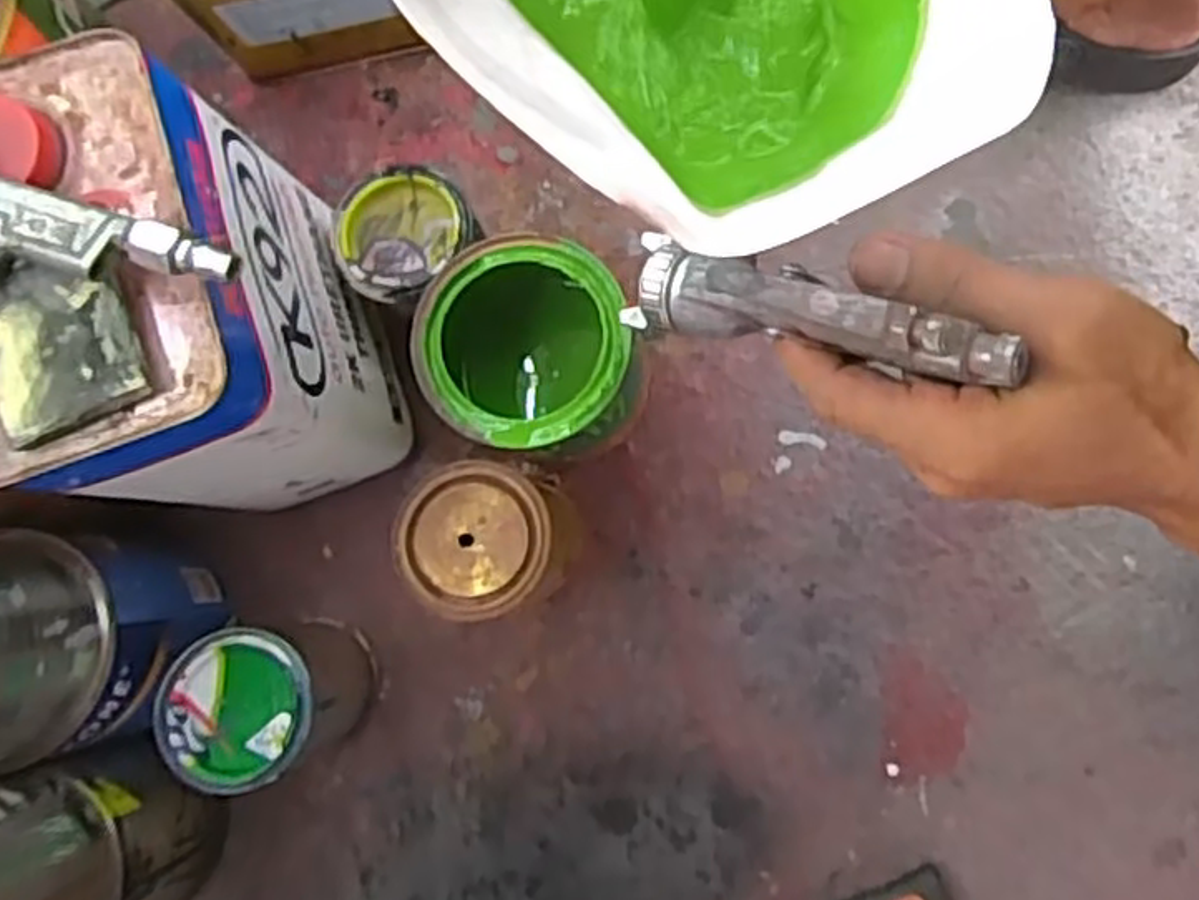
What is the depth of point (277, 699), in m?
0.524
